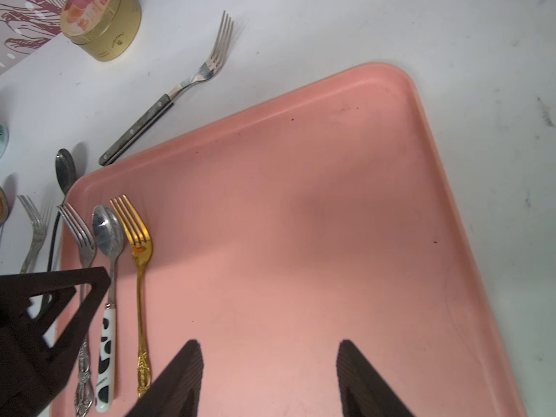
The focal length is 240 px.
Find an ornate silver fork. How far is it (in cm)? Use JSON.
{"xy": [39, 224], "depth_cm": 31.9}
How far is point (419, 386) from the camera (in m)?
0.156
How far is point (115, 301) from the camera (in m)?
0.252
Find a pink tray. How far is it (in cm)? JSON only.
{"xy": [294, 205], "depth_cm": 20.7}
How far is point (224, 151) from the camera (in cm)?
24.2
